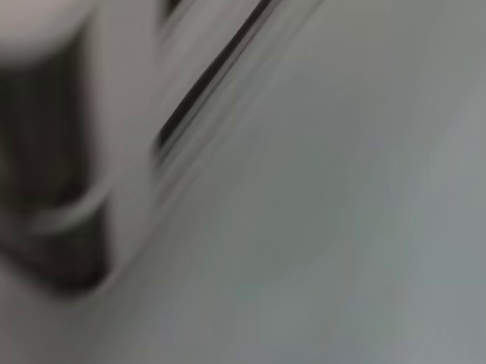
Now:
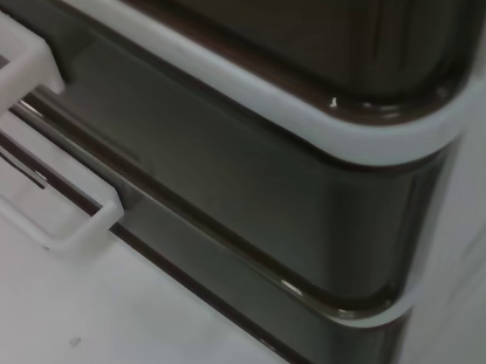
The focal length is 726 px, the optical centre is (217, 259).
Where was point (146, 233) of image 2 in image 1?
out of view
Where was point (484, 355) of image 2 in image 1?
[190, 251]
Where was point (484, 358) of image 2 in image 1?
[190, 254]
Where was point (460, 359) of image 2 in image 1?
[171, 256]
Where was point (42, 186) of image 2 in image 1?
out of view
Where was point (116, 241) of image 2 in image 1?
out of view
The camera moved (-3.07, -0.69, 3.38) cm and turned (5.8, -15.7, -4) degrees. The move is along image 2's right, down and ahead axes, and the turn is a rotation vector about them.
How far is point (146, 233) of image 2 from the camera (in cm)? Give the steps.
In image 1: out of view, so can't triangulate
Depth ≈ 31.2 cm
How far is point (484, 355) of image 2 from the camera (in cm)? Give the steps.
In image 1: (190, 251)
Lens distortion: small
Without the rotation = (190, 251) rotated by (-5.8, 15.7, 4) degrees = (391, 331)
Disparity in x = 391 - 484 = -93 px
Pixels from centre = 391 - 217 = 174 px
Depth = (focal length · move right - pixels from centre · move ahead) / disparity = (726 · (-3.07) - 174 · 3.38) / (-93) = (-2228.82 - 588.12) / (-93) = -2816.94 / (-93) = 30.3 cm
